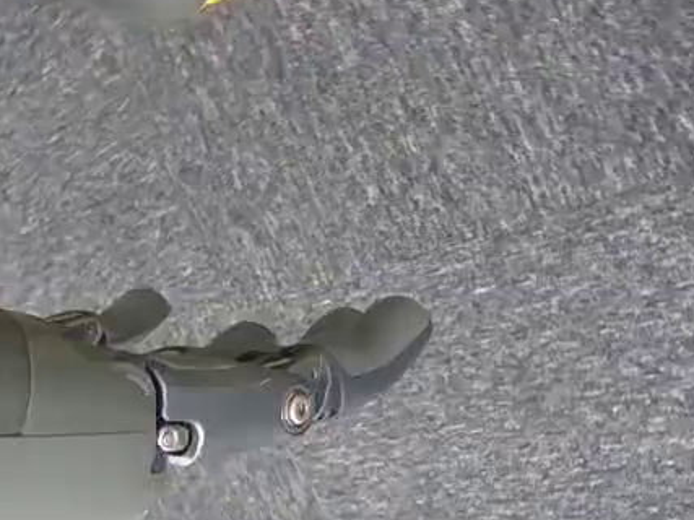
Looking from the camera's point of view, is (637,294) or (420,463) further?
(420,463)

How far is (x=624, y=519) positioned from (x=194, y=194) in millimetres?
531

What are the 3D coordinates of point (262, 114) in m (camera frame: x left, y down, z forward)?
(0.086, -0.146, 0.699)

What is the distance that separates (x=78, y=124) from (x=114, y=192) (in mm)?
92

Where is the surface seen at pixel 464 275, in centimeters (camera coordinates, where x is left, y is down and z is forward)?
(-10.5, 1.4, 67.8)

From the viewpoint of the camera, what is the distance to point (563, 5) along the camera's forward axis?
566 millimetres

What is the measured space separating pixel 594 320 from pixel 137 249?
0.502 m

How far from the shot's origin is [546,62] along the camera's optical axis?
58.5cm

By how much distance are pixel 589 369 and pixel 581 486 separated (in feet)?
0.412

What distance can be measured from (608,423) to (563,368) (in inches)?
2.47

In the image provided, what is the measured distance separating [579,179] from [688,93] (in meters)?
0.098

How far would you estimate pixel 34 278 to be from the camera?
920 millimetres

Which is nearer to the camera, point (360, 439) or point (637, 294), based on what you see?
point (637, 294)

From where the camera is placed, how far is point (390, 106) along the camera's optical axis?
64.7cm

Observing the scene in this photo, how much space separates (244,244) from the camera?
76.4 cm

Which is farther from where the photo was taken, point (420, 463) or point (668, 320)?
point (420, 463)

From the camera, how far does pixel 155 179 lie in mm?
780

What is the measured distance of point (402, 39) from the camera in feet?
2.038

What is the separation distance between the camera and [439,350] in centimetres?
71.6

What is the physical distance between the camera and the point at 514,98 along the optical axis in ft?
1.982

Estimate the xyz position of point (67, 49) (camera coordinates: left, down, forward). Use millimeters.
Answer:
(322, -244, 768)
